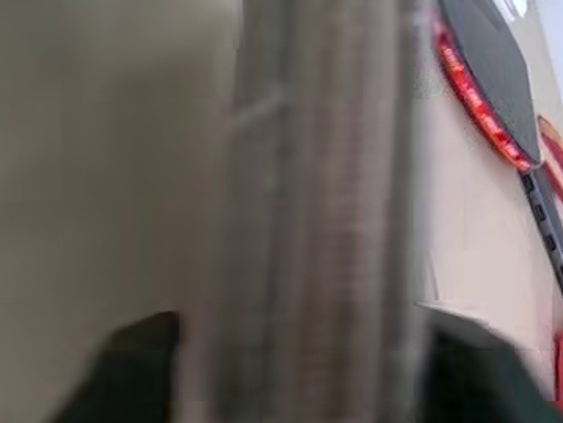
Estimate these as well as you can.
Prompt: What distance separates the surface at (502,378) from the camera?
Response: 7cm

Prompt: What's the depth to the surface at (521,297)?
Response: 37cm

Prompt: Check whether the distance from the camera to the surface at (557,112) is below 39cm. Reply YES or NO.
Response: NO

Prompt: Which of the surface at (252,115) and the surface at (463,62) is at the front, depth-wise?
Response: the surface at (252,115)

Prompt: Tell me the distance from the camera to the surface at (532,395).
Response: 7cm

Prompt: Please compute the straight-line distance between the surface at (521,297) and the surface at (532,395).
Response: 33cm

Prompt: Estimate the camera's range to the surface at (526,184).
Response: 45cm

